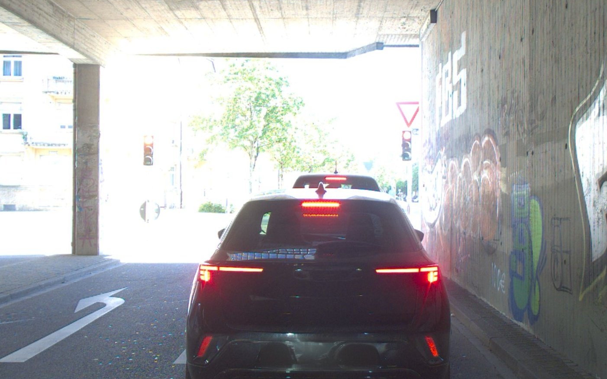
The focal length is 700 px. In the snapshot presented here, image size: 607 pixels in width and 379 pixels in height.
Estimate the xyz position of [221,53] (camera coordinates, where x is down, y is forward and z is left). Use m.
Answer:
(-3.24, 17.68, 2.03)

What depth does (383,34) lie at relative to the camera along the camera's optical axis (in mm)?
15545

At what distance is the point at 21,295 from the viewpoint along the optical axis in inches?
403

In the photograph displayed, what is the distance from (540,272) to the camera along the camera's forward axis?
7030 mm

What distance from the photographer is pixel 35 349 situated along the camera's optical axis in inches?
270

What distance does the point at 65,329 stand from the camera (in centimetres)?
787

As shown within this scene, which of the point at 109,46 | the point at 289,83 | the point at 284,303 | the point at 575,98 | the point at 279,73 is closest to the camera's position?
the point at 284,303

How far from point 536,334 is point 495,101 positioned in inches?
122

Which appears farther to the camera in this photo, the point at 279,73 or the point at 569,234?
the point at 279,73

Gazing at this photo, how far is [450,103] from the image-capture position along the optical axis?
39.6 ft

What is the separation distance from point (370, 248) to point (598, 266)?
7.48 feet

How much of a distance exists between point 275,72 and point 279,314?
176ft

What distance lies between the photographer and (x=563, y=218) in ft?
21.0

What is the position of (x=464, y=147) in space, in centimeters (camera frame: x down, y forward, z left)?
(-63, 1087, -254)

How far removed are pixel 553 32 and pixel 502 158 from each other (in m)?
2.26

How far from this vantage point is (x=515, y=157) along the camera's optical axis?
8.00 meters

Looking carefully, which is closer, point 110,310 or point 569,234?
point 569,234

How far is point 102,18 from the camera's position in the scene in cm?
1409

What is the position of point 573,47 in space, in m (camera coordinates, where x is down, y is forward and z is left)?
(-1.22, 6.14, -2.42)

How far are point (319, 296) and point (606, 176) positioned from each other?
2661 millimetres

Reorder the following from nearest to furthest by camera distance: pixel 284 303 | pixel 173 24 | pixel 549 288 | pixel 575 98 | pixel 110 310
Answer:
pixel 284 303
pixel 575 98
pixel 549 288
pixel 110 310
pixel 173 24

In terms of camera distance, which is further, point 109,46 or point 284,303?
point 109,46

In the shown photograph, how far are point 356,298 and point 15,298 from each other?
7.23m
